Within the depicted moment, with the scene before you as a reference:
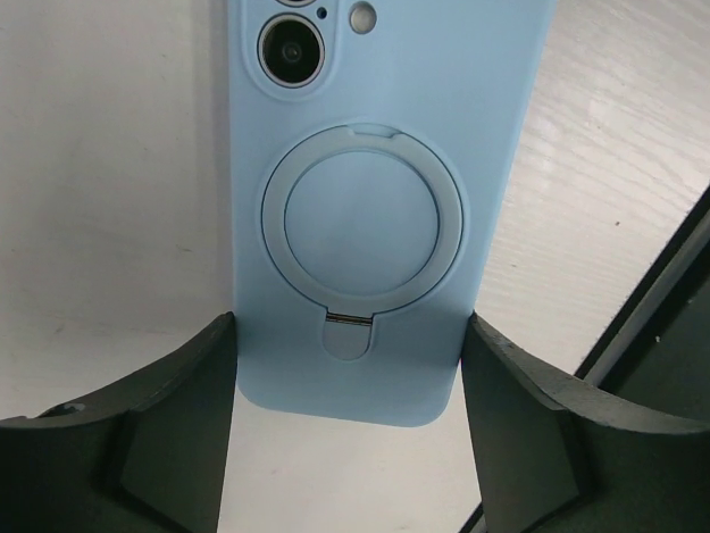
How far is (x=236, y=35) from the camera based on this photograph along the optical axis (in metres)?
0.109

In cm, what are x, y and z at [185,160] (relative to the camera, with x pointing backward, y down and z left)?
(-12.7, -3.0, 4.8)

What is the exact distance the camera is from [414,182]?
0.125 m

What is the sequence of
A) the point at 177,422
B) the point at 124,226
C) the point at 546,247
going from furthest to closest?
1. the point at 546,247
2. the point at 124,226
3. the point at 177,422

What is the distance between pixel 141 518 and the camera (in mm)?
76

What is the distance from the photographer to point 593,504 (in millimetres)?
65

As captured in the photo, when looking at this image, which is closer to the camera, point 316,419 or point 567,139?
point 567,139

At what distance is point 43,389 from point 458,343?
14.0cm

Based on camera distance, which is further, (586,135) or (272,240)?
(586,135)

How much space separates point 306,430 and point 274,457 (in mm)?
20

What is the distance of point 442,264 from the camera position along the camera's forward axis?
13.4cm

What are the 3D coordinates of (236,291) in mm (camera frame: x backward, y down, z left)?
(-141, 8, 37)

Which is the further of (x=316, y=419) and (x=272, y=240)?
(x=316, y=419)

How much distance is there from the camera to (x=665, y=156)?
0.563 feet

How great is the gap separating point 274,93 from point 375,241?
0.049 metres

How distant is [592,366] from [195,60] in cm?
22.6

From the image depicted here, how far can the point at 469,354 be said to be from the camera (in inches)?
5.32

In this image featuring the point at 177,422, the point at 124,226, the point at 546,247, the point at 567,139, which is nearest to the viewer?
the point at 177,422

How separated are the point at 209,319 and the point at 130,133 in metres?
0.065

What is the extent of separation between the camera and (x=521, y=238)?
0.564 feet

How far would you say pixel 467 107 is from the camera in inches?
4.56

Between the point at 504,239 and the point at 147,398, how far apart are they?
135mm

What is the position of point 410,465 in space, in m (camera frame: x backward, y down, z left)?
(-0.224, 0.101, -0.028)
